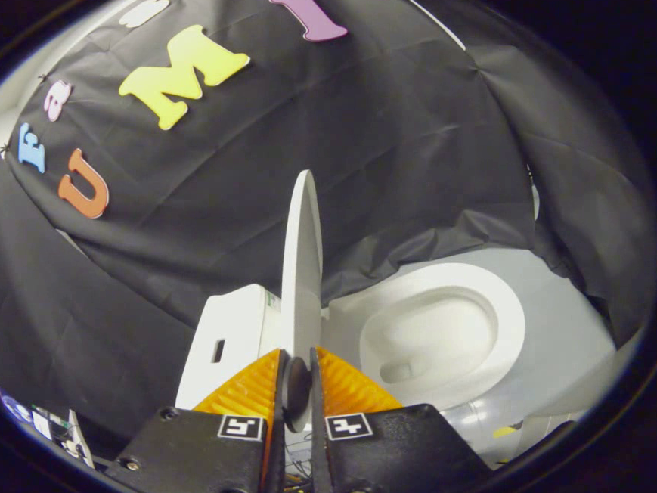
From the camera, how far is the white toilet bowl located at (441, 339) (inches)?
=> That's 22.0 inches.
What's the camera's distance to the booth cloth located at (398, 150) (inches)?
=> 35.1 inches, roughly.
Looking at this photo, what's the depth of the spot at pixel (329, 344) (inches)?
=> 21.3 inches.
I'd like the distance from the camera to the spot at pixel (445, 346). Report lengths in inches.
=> About 21.3 inches.
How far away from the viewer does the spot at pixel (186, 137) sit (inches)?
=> 26.4 inches.
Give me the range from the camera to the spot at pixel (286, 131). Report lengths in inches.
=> The depth is 29.7 inches.
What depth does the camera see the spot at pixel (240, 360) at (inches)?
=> Estimated at 15.5 inches.
